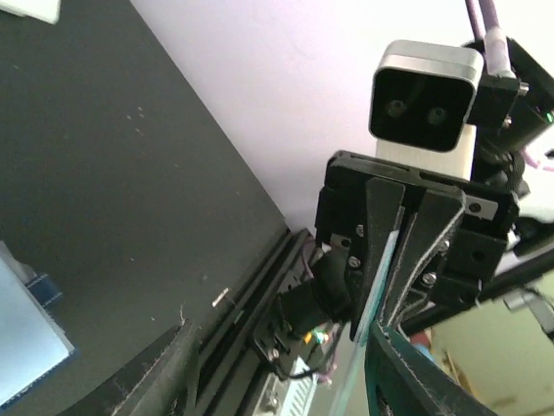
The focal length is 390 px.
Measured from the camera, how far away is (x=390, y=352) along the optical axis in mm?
80

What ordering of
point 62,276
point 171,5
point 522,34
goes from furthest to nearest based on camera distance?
point 171,5
point 522,34
point 62,276

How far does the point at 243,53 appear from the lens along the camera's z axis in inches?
29.72

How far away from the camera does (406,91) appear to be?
6.41 inches

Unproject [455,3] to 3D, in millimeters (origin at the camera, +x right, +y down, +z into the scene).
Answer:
(304, -348, 649)

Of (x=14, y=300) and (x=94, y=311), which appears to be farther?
(x=94, y=311)

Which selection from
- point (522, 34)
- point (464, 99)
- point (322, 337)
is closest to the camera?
point (464, 99)

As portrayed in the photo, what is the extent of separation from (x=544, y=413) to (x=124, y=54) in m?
3.954

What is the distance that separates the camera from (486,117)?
166 millimetres

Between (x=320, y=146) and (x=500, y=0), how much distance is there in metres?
0.385

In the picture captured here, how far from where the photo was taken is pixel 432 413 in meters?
0.060

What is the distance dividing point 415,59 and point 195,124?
529 mm

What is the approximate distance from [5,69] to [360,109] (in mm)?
554

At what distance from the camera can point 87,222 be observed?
0.345m

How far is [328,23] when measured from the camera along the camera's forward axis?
0.705 metres

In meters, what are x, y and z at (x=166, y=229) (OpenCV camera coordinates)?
(-0.124, 0.024, 0.433)

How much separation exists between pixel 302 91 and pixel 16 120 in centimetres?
51.4

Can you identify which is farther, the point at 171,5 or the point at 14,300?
the point at 171,5

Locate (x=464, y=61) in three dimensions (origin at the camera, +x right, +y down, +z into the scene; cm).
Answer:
(7.6, -6.0, 15.5)

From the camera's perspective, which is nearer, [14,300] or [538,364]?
[14,300]

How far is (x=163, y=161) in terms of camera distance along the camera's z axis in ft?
1.649

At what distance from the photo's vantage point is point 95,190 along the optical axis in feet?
1.227

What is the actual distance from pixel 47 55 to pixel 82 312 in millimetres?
303
